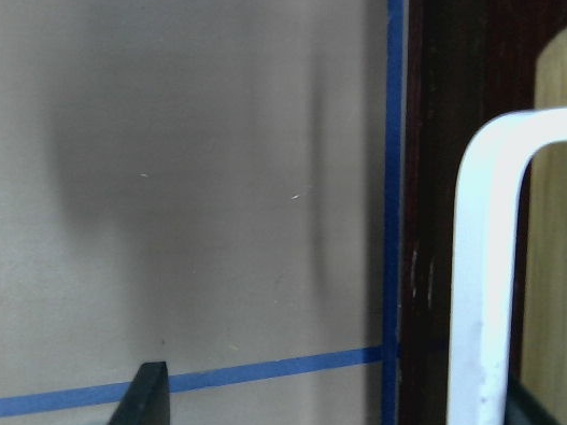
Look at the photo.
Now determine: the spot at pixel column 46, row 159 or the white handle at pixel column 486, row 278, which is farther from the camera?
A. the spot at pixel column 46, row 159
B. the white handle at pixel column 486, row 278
A
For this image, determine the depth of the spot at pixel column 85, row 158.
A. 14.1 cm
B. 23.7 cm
B
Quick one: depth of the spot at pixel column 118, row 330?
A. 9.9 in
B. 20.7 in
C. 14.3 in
A
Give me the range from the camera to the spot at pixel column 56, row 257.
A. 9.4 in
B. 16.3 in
A
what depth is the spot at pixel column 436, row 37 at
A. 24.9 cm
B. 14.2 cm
A
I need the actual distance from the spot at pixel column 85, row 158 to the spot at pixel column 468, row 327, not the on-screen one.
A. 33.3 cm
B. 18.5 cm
B
